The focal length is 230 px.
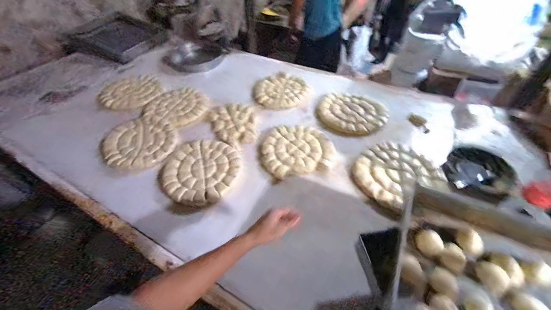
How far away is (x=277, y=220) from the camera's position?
0.495 metres

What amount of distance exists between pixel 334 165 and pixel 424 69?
211.7 centimetres

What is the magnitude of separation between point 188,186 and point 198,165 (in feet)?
0.294

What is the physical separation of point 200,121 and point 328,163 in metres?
0.572

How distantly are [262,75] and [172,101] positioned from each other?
56.5 centimetres

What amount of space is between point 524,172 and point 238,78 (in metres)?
1.351

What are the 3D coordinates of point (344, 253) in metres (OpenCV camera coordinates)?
(0.186, 0.267, 0.631)

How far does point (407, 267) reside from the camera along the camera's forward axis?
465 mm

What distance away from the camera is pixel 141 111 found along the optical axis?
1047mm

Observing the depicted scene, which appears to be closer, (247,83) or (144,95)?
(144,95)

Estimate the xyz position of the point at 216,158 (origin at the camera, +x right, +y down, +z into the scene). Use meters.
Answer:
(-0.214, 0.012, 0.849)

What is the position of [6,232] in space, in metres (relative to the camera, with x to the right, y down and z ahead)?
(-0.701, 0.202, 0.611)

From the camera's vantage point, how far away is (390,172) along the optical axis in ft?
2.632

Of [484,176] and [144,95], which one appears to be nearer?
[484,176]

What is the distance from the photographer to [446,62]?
220.1 cm

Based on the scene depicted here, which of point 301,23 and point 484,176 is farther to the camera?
point 301,23

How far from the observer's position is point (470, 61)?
2.133m

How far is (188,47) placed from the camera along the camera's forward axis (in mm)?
1482

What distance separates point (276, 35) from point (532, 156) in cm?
191.4

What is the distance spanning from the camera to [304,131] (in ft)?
3.086

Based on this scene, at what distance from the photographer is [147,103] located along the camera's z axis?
109.8 centimetres

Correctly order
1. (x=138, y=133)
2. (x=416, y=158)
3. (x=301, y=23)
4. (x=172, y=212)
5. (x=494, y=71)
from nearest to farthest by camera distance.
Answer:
1. (x=172, y=212)
2. (x=416, y=158)
3. (x=138, y=133)
4. (x=301, y=23)
5. (x=494, y=71)

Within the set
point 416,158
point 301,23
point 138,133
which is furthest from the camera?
point 301,23
